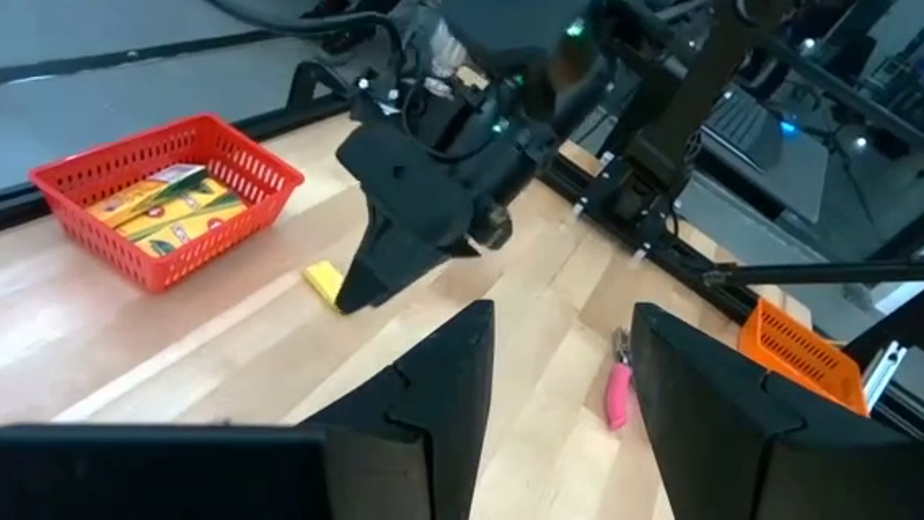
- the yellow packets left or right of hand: Left.
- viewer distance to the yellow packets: 41.4 cm.
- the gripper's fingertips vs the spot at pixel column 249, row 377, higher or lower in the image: Higher.
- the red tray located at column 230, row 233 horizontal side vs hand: Left.
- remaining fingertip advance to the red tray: 30.0 cm.
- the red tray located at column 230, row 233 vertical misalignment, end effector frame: Down 9.0 cm.
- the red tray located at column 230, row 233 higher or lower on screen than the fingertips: Higher.
